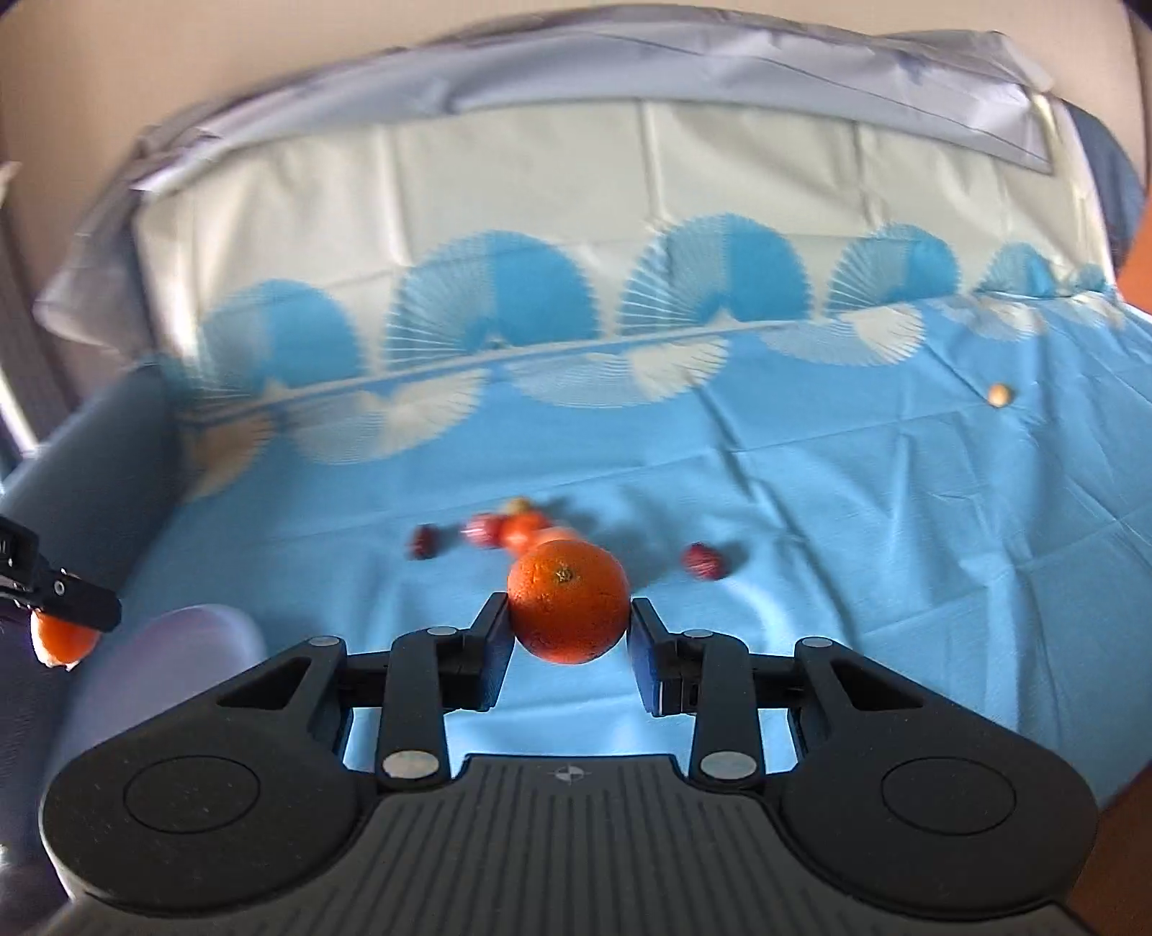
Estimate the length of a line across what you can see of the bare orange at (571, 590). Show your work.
Real size ~ 3.1 cm
Edge pixels: (537, 657), (595, 545)
Size in the image = sqrt((595 - 537)**2 + (657 - 545)**2) = 126 px
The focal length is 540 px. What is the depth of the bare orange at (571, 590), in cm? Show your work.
Distance from the camera = focal length * real size / size in the image = 540 * 3.1 / 126 = 13.3 cm
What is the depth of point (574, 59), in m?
0.496
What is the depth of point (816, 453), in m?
0.438
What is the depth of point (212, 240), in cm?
53.9
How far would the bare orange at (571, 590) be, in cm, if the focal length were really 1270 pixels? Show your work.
Distance from the camera = focal length * real size / size in the image = 1270 * 3.1 / 126 = 31.2 cm
